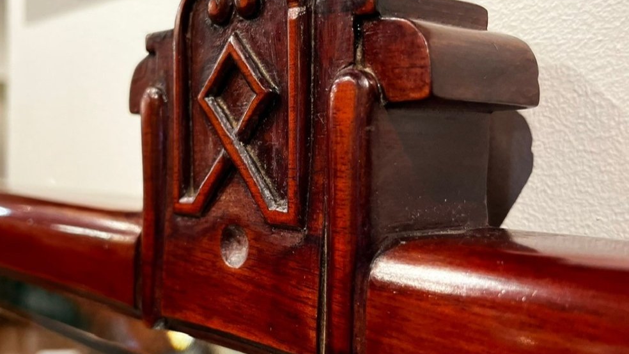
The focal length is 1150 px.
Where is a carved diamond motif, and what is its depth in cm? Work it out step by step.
Pixel: (238, 120)
Edge pixels: (230, 38), (257, 201)
Size in the image = sqrt((257 - 230)^2 + (201 - 38)^2) = 165 px
Physical size: about 5.2 cm
Distance from the camera = focal length * physical size / size in the image = 1150 * 5.2 / 165 = 36.2 cm
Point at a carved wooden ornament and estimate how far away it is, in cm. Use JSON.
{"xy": [309, 146], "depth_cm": 34.4}
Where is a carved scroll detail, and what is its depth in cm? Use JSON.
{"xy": [268, 91], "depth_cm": 35.1}
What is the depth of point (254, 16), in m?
0.354
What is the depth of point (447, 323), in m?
0.305
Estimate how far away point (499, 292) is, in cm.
29.6
